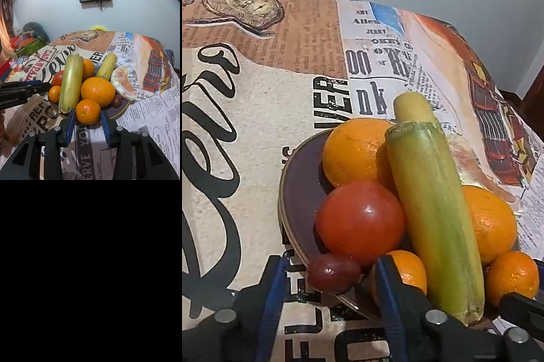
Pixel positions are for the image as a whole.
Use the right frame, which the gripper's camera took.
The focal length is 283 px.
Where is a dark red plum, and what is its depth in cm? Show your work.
Location: (334, 273)
Edges: (307, 267), (358, 281)
Size in pixels = sqrt((358 - 307)^2 + (281 - 267)^2) = 53 px
Real size: about 2.6 cm
Depth = focal length * real size / size in pixels = 283 * 2.6 / 53 = 13.9 cm
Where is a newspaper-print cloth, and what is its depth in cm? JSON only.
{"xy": [185, 171], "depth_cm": 17.7}
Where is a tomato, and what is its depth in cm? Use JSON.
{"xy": [359, 217], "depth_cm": 13.9}
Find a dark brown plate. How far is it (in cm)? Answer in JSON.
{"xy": [300, 189], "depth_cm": 18.1}
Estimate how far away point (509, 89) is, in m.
1.789
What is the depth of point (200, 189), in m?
0.180
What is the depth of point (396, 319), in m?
0.084
